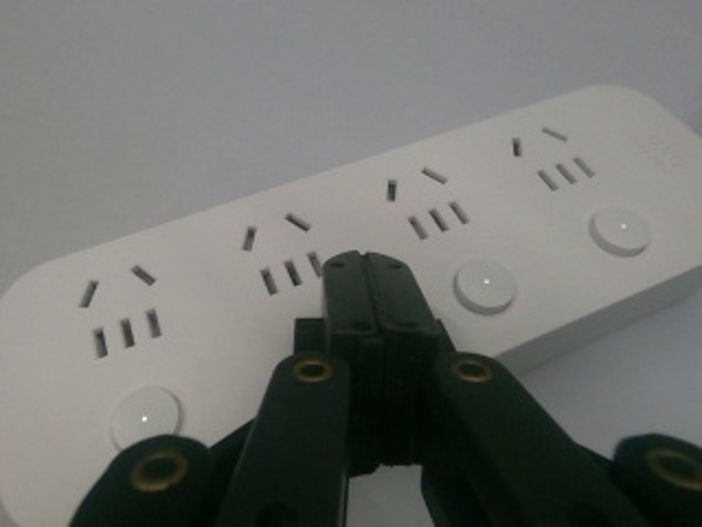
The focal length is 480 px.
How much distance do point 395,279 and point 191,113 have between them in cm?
14.4

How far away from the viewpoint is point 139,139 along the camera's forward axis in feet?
0.60

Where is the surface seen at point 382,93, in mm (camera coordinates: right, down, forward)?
(13, -73, 206)

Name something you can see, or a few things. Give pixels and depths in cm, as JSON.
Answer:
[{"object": "round switch button", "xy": [485, 286], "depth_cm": 12.0}]

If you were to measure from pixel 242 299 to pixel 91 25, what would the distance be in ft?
0.63

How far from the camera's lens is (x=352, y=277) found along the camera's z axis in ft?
0.29

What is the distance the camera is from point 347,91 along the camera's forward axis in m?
0.21

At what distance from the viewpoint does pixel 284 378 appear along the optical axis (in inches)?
2.70

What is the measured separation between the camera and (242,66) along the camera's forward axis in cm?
21.1

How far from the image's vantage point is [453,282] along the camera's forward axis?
12.3 cm

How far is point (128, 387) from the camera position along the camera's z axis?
102 mm

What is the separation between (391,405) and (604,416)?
9.2 centimetres

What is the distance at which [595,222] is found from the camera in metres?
0.13

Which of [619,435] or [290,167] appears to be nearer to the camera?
[619,435]

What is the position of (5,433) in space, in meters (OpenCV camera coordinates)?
(-0.073, 0.036, 0.095)

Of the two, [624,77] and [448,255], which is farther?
[624,77]

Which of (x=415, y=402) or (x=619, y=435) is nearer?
(x=415, y=402)

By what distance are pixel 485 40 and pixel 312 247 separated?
0.16 m
